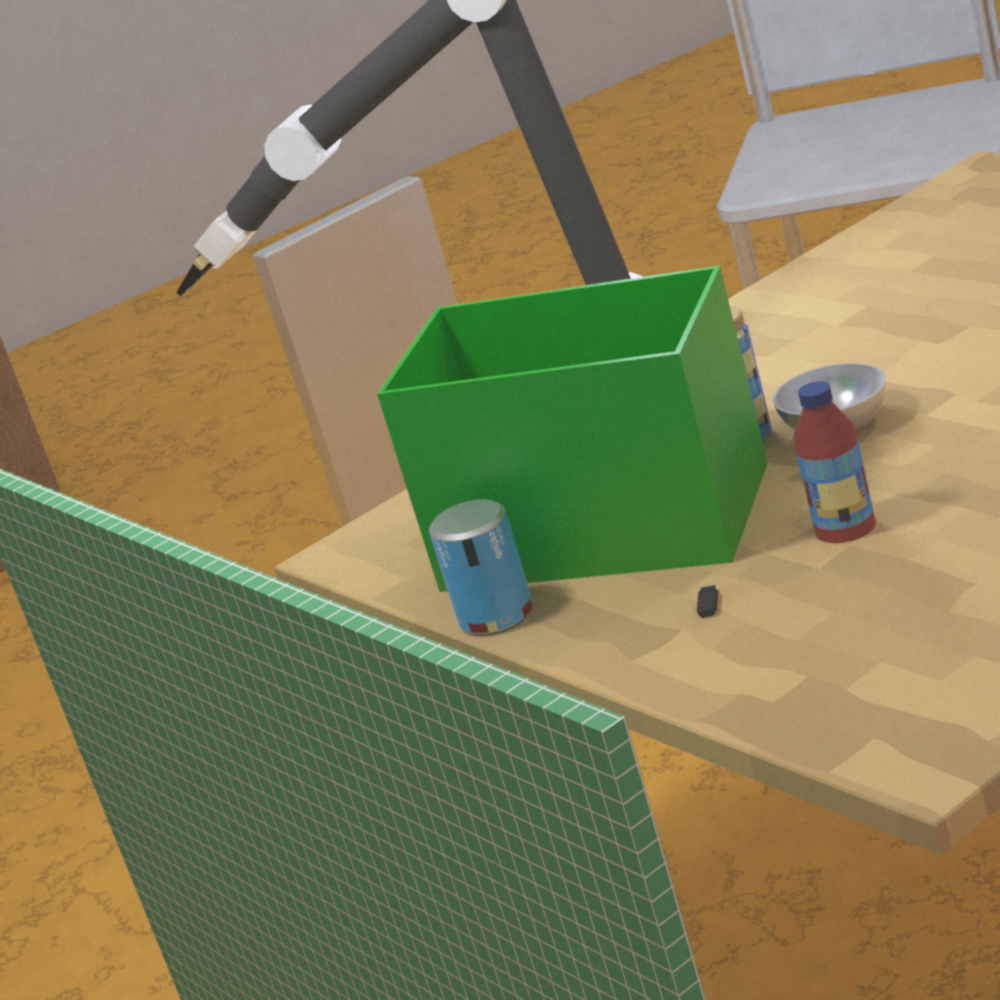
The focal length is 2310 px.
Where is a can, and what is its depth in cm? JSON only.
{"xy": [481, 567], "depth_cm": 214.4}
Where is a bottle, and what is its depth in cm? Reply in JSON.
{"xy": [831, 468], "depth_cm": 212.3}
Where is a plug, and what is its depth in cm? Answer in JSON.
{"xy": [707, 601], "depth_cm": 210.6}
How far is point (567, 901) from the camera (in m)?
1.645
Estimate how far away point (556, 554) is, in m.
2.228
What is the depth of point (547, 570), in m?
2.239
